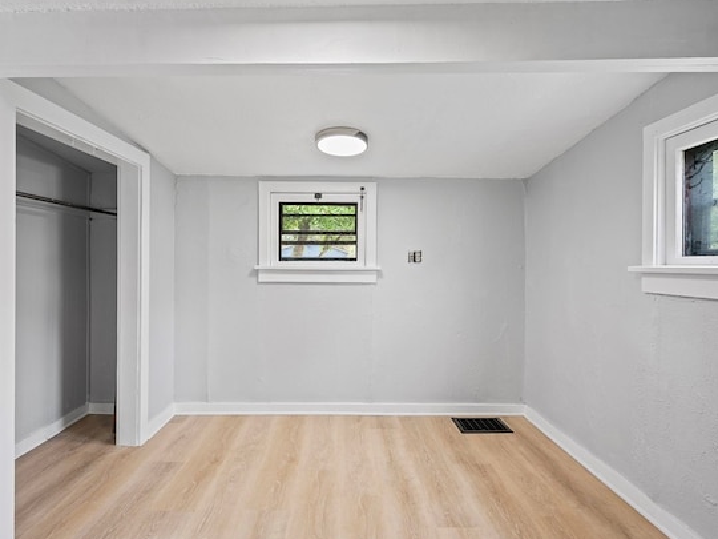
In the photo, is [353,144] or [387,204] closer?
[353,144]

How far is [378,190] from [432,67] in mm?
1811

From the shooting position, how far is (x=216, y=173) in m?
2.99

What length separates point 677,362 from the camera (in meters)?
1.76

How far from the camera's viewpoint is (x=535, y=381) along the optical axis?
119 inches

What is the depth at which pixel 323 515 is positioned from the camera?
1.82 metres

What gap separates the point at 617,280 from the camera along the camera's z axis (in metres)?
2.13

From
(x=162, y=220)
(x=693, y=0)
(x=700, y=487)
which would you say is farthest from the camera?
(x=162, y=220)

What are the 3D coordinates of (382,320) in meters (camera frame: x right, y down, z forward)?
(0.18, 0.41, 3.14)

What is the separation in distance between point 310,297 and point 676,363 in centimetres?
226

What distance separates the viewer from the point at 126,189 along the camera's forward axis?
2.43 metres

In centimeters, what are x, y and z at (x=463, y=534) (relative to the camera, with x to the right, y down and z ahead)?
(46, 118, 173)

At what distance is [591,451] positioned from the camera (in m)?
2.33

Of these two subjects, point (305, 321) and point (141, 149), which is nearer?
point (141, 149)

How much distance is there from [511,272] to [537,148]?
3.36 ft

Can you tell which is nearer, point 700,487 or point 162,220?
point 700,487

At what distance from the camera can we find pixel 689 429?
5.55 ft

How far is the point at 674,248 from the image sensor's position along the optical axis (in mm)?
1816

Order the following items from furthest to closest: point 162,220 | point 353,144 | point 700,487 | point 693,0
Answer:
point 162,220, point 353,144, point 700,487, point 693,0

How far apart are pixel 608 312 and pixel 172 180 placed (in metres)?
3.13

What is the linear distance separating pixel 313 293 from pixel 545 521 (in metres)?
2.03

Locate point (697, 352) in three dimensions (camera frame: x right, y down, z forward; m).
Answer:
(1.41, 0.34, 1.66)

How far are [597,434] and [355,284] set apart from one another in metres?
1.84
